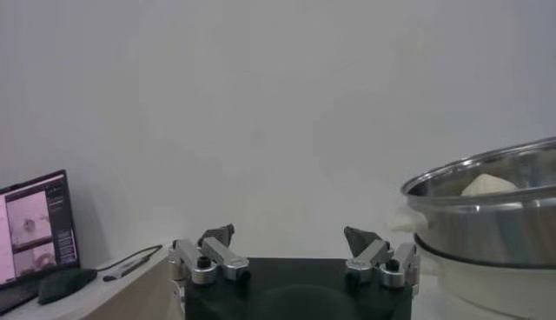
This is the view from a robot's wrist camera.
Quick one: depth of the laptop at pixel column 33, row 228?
Around 71.7 centimeters.

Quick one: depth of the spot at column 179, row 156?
Around 72.1 centimeters.

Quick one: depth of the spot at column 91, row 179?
Around 75.4 centimeters.

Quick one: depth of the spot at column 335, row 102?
Around 67.3 centimeters.

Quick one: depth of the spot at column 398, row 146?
Around 65.7 centimeters.

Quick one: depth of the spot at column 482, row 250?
Around 28.3 centimeters.

